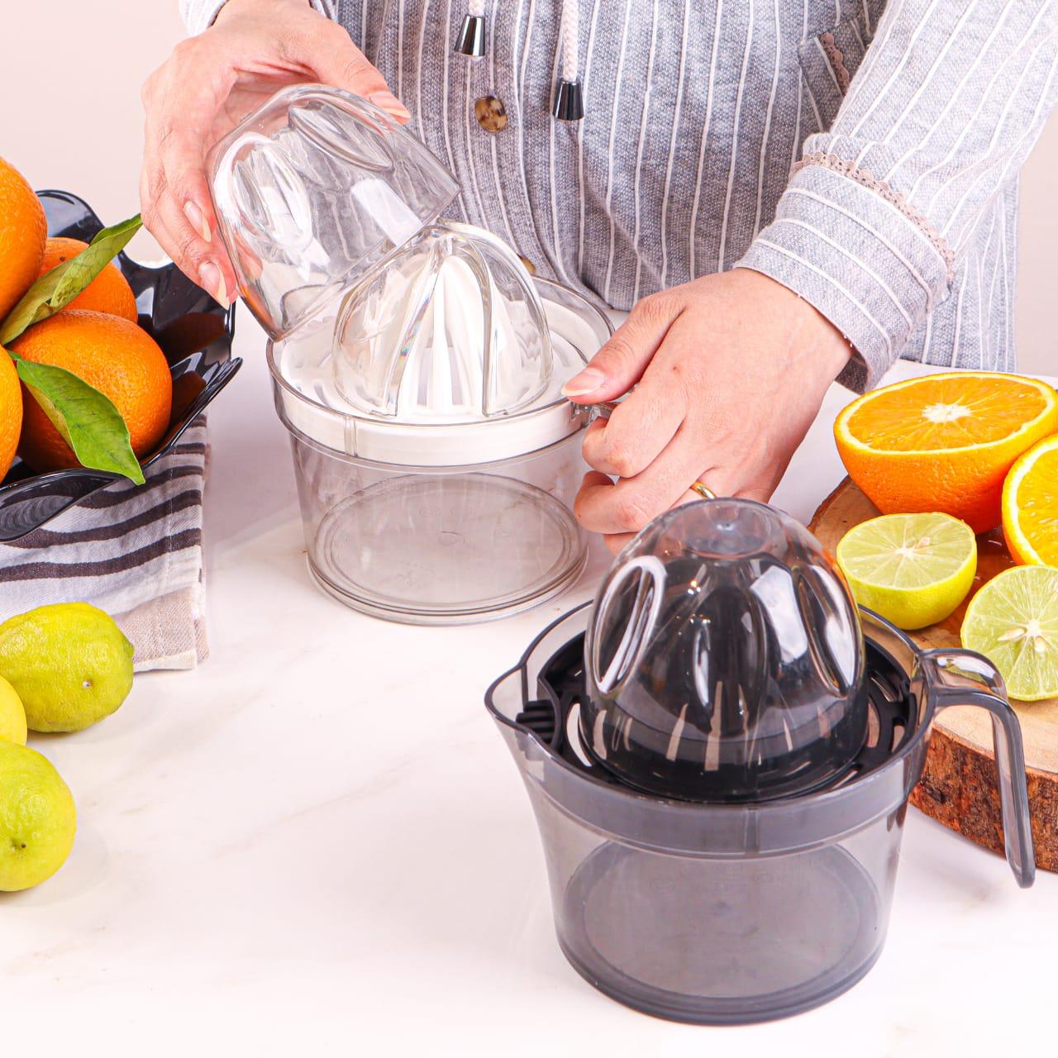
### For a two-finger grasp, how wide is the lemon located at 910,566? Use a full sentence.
To fit around the lemon located at 910,566, the fingers should spread 5.5 centimeters.

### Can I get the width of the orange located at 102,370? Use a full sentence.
The orange located at 102,370 is roughly 6.6 centimeters across.

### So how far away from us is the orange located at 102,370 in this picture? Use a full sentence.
In this image, the depth of the orange located at 102,370 is roughly 82.4 centimeters.

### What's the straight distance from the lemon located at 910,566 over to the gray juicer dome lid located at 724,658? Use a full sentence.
The lemon located at 910,566 and the gray juicer dome lid located at 724,658 are 18.6 centimeters apart.

